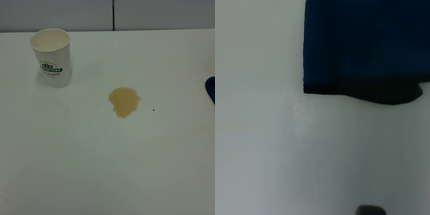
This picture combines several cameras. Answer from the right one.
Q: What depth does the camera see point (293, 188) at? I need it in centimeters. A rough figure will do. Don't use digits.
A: forty-one centimetres
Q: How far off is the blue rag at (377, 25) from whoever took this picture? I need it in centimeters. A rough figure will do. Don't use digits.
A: forty-two centimetres
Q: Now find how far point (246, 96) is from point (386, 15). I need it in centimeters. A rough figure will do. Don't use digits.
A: fourteen centimetres
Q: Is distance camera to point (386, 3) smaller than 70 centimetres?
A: yes
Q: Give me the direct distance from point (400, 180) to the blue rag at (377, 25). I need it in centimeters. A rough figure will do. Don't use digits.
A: thirteen centimetres
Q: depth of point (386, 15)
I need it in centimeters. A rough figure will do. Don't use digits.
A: forty-two centimetres
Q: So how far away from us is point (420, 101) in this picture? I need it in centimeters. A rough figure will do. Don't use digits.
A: forty-three centimetres
